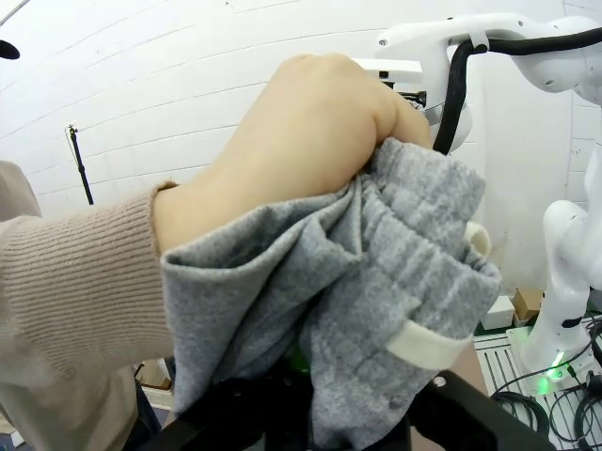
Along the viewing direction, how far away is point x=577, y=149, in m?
1.38 m.
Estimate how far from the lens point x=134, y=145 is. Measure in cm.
185 cm.
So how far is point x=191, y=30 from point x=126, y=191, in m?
1.07 m.
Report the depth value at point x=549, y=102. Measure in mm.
1328 mm.
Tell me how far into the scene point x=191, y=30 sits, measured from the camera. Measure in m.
1.54 m.
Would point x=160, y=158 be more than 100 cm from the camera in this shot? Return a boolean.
True
